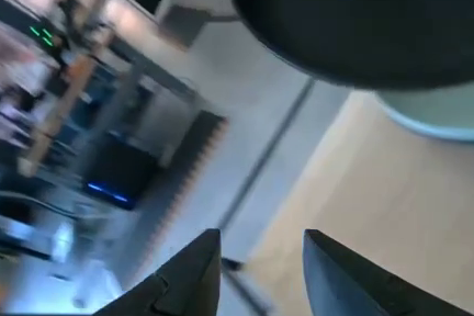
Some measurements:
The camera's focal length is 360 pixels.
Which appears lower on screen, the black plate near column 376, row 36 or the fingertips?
The fingertips.
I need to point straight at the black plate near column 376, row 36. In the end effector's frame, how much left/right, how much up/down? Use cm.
Right by 6.8 centimeters and up by 6.5 centimeters.
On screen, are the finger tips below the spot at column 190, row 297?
No.
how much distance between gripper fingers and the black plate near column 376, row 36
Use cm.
14.8 centimeters.
